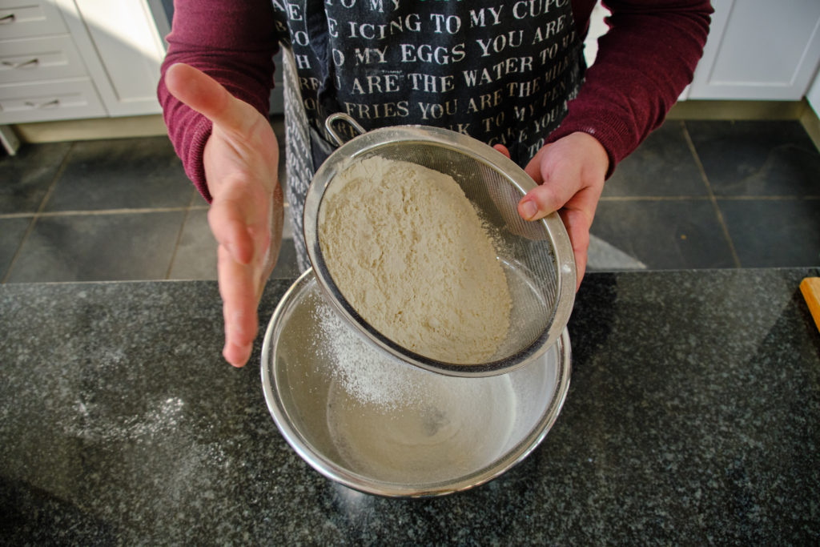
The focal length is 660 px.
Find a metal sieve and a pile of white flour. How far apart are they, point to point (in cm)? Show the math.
Metal sieve: pixel (498, 212), depth ≈ 51.9 cm
Pile of white flour: pixel (416, 260), depth ≈ 48.1 cm
Offset in the image plane ≈ 7.6 cm
Depth offset = 51.9 − 48.1 = 3.8 cm
Distance = √(offset in the image plane² + depth offset²) = √(7.6² + 3.8²) = 8.5 cm
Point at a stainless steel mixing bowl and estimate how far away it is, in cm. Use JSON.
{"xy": [397, 405], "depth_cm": 52.7}
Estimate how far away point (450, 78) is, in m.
0.564
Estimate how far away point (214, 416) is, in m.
0.537
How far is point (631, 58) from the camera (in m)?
0.584
